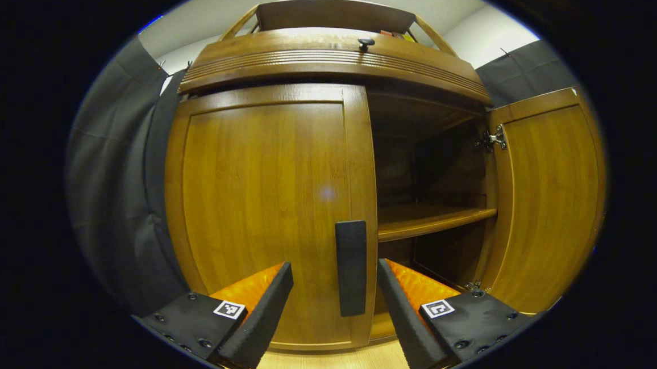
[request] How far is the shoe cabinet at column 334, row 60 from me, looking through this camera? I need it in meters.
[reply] 0.187
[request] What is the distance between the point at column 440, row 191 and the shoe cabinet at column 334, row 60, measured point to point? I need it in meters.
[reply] 0.429
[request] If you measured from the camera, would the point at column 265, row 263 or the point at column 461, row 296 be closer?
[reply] point at column 461, row 296
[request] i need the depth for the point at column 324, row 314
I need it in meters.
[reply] 0.200
